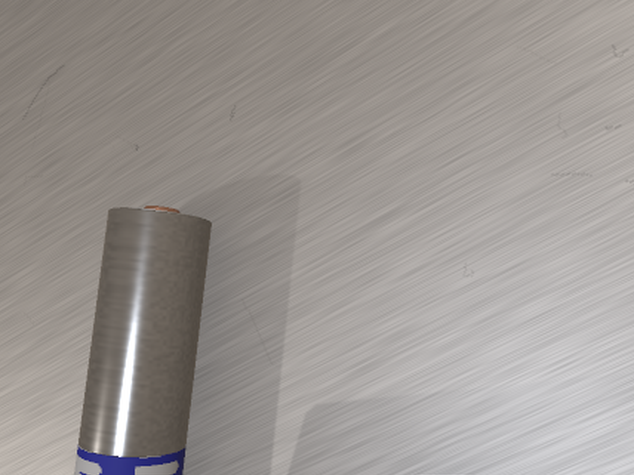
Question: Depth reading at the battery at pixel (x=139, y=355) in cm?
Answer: Around 10.7 centimetres

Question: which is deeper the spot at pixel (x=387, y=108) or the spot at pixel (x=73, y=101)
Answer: The spot at pixel (x=73, y=101)

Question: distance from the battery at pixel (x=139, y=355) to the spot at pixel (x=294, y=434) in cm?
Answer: Around 3.1 centimetres

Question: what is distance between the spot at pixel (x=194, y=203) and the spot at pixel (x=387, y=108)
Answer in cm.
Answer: Around 4.3 centimetres

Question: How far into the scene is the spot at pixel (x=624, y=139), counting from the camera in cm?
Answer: Around 9.9 centimetres

